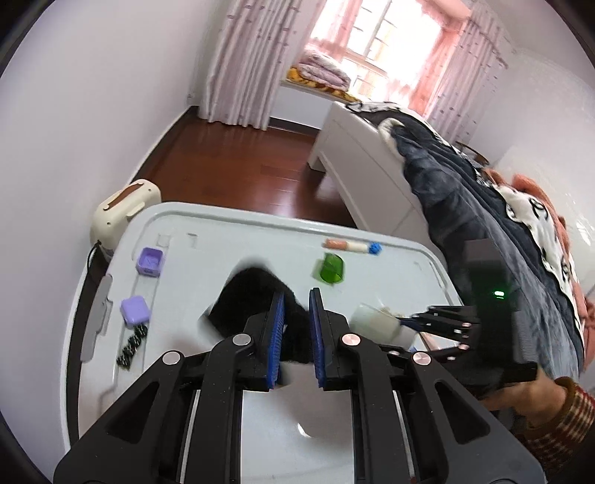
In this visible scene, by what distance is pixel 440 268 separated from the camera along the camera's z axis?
48.5 cm

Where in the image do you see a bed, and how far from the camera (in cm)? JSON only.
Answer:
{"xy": [465, 194], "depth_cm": 51.9}

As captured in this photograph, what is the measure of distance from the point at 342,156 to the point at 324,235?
0.839 m

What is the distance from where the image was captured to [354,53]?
6.149 ft

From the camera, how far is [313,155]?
145.5 cm

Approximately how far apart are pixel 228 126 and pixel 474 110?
2.818 m

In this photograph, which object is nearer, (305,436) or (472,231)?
(305,436)

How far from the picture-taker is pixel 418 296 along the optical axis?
402 millimetres

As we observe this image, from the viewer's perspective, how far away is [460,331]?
0.162 metres

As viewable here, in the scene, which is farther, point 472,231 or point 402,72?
point 402,72

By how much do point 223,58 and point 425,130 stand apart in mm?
1459

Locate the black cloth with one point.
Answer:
(253, 302)

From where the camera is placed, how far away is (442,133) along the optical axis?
1.997 meters

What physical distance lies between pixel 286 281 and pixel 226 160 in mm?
1163

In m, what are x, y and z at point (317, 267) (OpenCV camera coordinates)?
(0.030, 0.041, 0.369)

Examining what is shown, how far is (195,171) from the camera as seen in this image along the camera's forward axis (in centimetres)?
110.3

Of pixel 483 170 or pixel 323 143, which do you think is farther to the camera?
pixel 323 143

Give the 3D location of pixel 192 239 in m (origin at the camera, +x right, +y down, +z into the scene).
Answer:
(-0.160, -0.003, 0.318)

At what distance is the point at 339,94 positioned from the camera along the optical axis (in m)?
1.717

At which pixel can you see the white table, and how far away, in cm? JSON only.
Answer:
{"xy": [231, 242], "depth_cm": 34.3}
